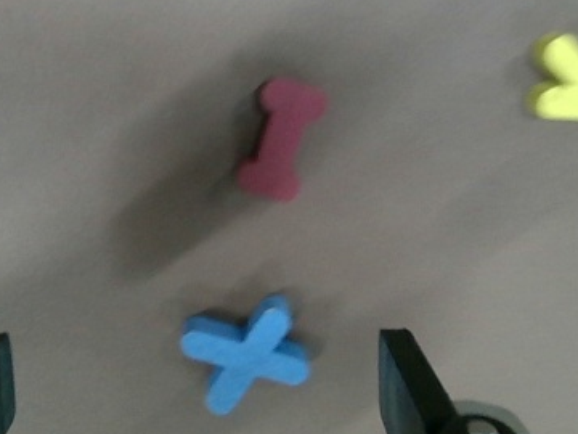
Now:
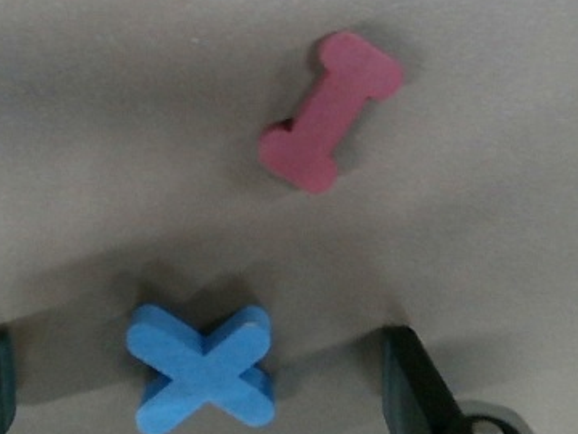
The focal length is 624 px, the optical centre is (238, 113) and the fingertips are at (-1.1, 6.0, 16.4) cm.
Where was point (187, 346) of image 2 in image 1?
[228, 339]
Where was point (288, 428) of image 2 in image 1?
[321, 380]
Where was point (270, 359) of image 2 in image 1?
[293, 330]
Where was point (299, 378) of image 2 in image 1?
[319, 339]
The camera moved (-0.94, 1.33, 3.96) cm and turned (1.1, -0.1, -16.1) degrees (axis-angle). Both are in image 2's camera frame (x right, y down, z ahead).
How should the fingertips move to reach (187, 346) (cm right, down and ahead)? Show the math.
In image 1: (228, 339)
Lens distortion: small
Without the rotation = (228, 339) rotated by (-1.1, 0.1, 16.1) degrees = (165, 341)
Disparity in x = 165 - 187 = -22 px
Pixels from centre = 165 - 238 = -73 px
Depth = (focal length * move right - pixels from centre * move ahead) / disparity = (624 * (-0.94) - (-73) * 3.96) / (-22) = (-586.56 - (-289.08)) / (-22) = -297.48 / (-22) = 13.5 cm
Right of the camera = (x - centre x) * depth / focal length = (187 - 238) * 13.5 / 624 = -1.1 cm
Down from the camera = (y - centre y) * depth / focal length = (346 - 113) * 13.5 / 624 = 5.0 cm
Offset = (right, down, depth) - fingertips = (-1.1, 5.0, 13.5) - (-1.1, 6.0, 16.4) = (0.0, -1.0, -2.9) cm
If I closed now, would that point be between the fingertips? maybe
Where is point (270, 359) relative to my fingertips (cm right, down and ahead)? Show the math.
In image 1: (293, 330)
Lens distortion: small
Without the rotation = (293, 330) rotated by (-1.1, 0.1, 16.1) degrees = (230, 350)
Disparity in x = 230 - 270 = -40 px
Pixels from centre = 230 - 238 = -8 px
Depth = (focal length * move right - pixels from centre * move ahead) / disparity = (624 * (-0.94) - (-8) * 3.96) / (-40) = (-586.56 - (-31.68)) / (-40) = -554.88 / (-40) = 13.9 cm
Right of the camera = (x - centre x) * depth / focal length = (270 - 238) * 13.9 / 624 = 0.7 cm
Down from the camera = (y - centre y) * depth / focal length = (359 - 113) * 13.9 / 624 = 5.5 cm
Offset = (right, down, depth) - fingertips = (0.7, 5.5, 13.9) - (-1.1, 6.0, 16.4) = (1.8, -0.5, -2.5) cm
If I closed now, would that point be between the fingertips? yes
